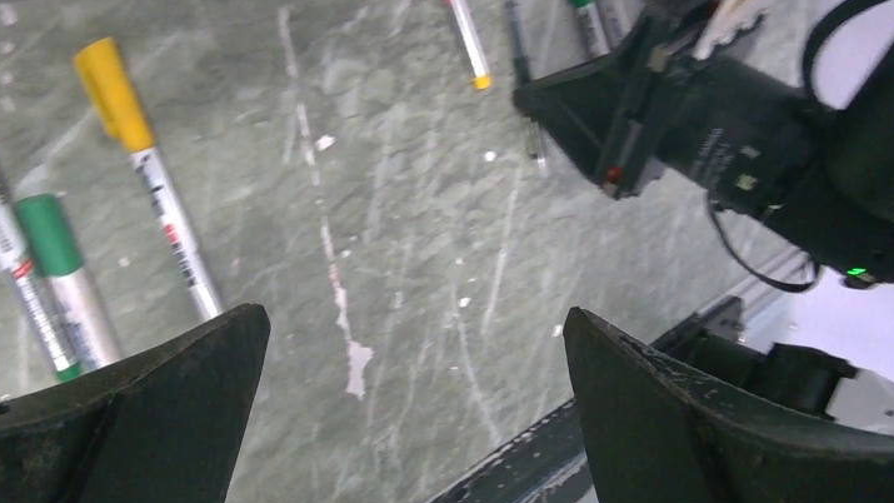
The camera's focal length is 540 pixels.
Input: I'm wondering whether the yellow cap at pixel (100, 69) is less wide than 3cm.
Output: yep
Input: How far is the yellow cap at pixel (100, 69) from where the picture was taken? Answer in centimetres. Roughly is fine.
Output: 20cm
